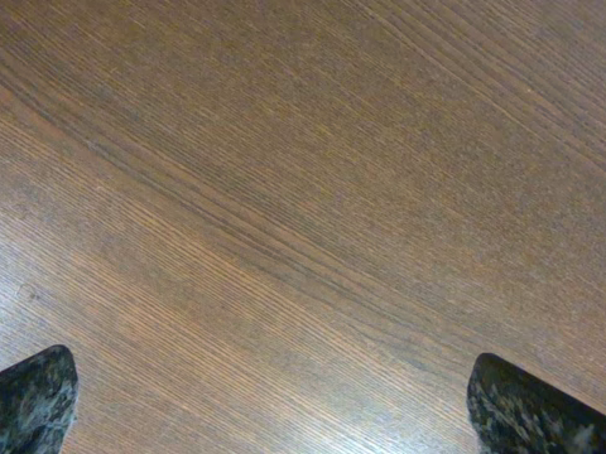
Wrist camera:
1. Could you estimate how far the surface at column 351, row 226 is from the camera in inches? Round it. Number only.
10
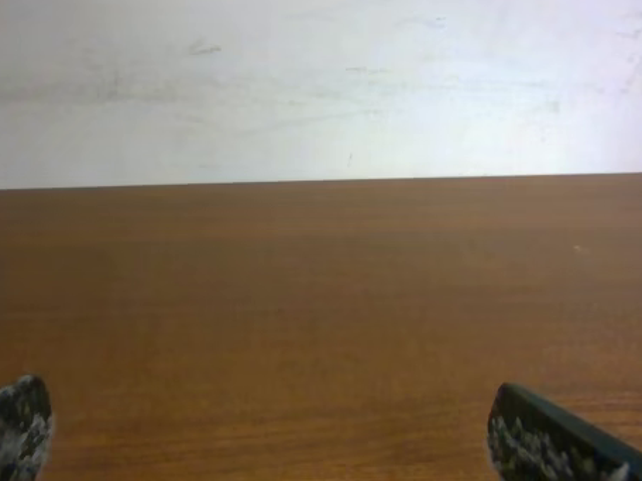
2. Could you estimate how far the surface at column 470, row 442 is from the camera in inches? Round it. Number only.
11
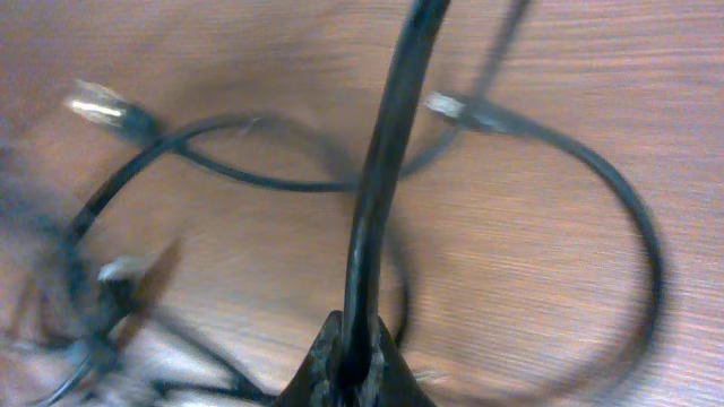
3. Could you estimate how far the surface at column 77, row 36 is from the camera in inches? Round it. Number only.
12
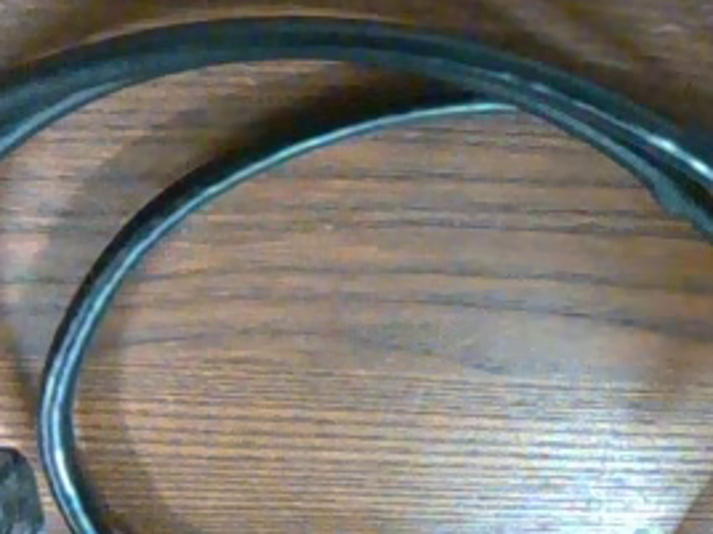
4. Could you estimate how far the surface at column 102, row 107 is from the camera in inches? Round it. Number only.
5
